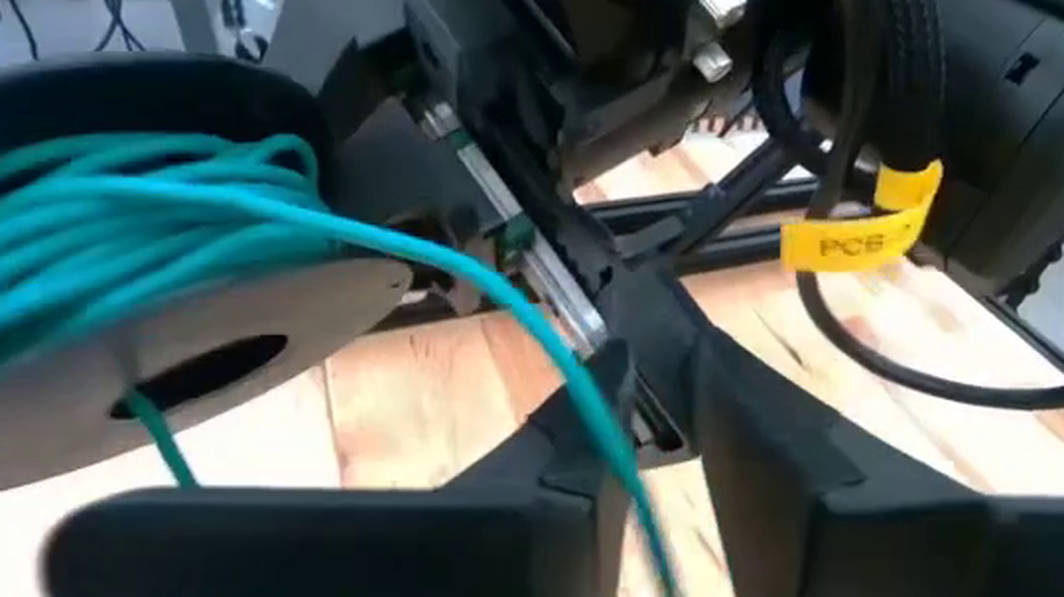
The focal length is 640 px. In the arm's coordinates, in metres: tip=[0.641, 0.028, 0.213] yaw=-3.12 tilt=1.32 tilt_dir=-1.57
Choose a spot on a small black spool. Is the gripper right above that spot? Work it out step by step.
Small black spool: at (223, 343)
Spot straight below the gripper: (667, 386)
Offset right in the image ≈ -0.074 m
Offset up in the image ≈ -0.001 m
Image right, in the arm's axes = (cos(yaw), sin(yaw)) = (cos(-3.12), sin(-3.12)) = (-1.000, -0.022)
Image up, in the arm's axes = (-sin(yaw), cos(yaw)) = (0.022, -1.000)
Move = offset right × image right + offset up × image up = -0.074 × (-1.000, -0.022) + (-0.001) × (0.022, -1.000) = (0.074, 0.003) m
Target = tip + move = (0.641, 0.028) + (0.074, 0.003) = (0.715, 0.031) m
Length of the move = √(0.074² + 0.003²) = 0.074 m
Lined up (within 0.02 m)? 0.074 ≥ 0.02, so no
